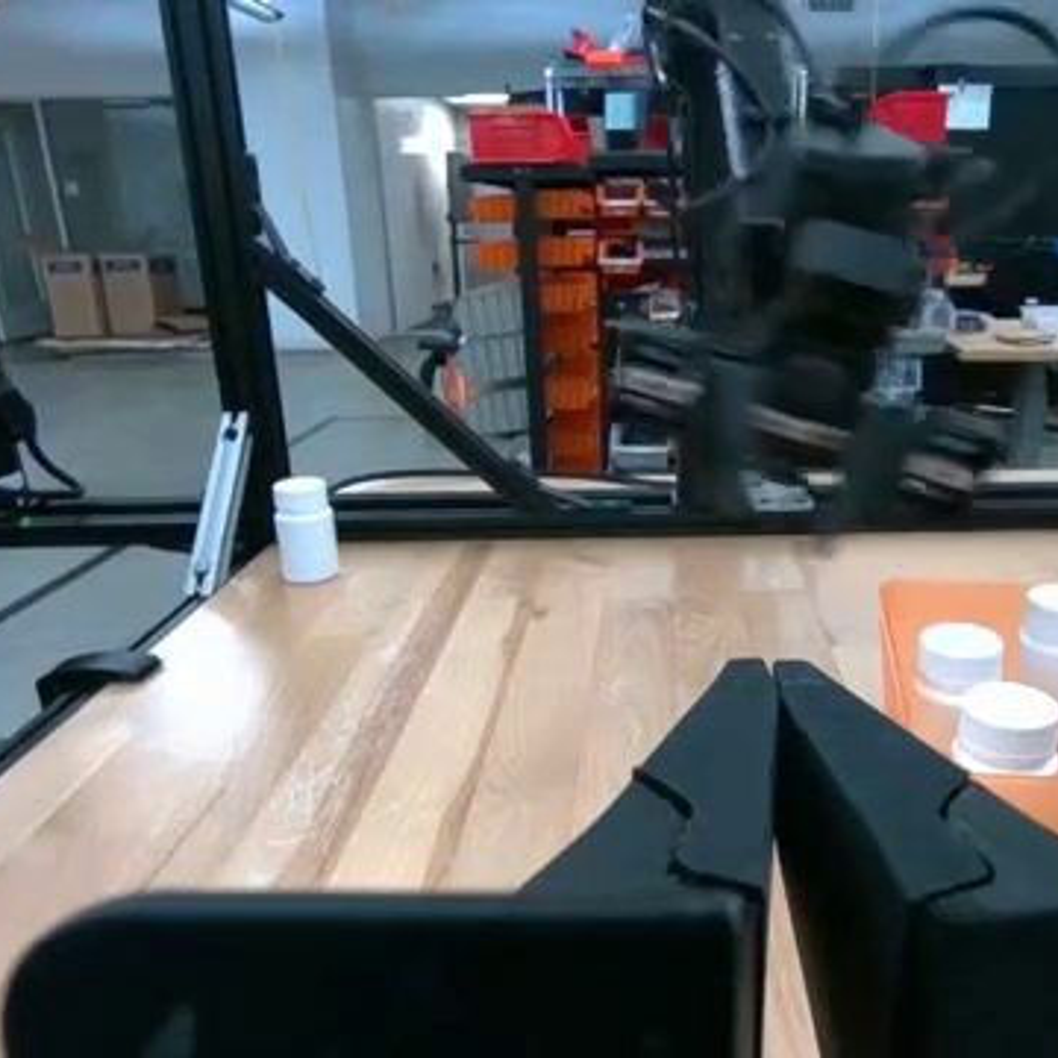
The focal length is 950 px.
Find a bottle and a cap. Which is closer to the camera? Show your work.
Bottle: at (304, 512), depth ~ 64.4 cm
Cap: at (956, 648), depth ~ 38.4 cm
Depths: 38.4 < 64.4
Answer: cap
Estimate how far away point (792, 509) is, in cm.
74.8
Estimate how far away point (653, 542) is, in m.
0.72
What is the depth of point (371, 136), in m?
4.34
